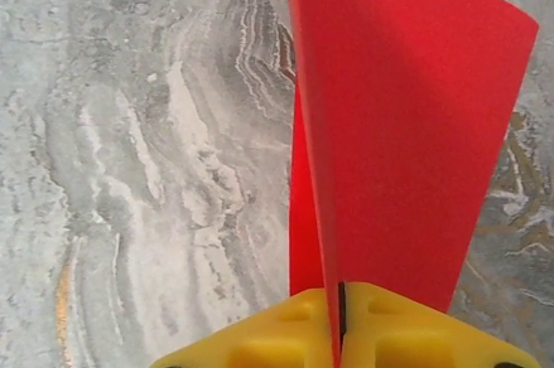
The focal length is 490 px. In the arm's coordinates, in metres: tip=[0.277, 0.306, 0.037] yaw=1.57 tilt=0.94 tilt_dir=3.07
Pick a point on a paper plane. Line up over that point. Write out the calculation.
Paper plane: pixel (394, 112)
Spot straight below the gripper: (329, 324)
Error right in the image ~ 0.018 m
Error up in the image ~ 0.054 m
Image right, in the arm's axes = (cos(yaw), sin(yaw)) = (cos(1.57), sin(1.57)) = (0.001, 1.000)
Image up, in the arm's axes = (-sin(yaw), cos(yaw)) = (-1.000, 0.001)
Move = error right * image right + error up * image up = 0.018 * (0.001, 1.000) + 0.054 * (-1.000, 0.001) = (-0.054, 0.018) m
Target = tip + move = (0.277, 0.306) + (-0.054, 0.018) = (0.223, 0.324) m
Distance to move = sqrt((-0.054)**2 + 0.018**2) = 0.057 m
Lined up before moving (within 0.02 m)? 0.057 >= 0.02, so no
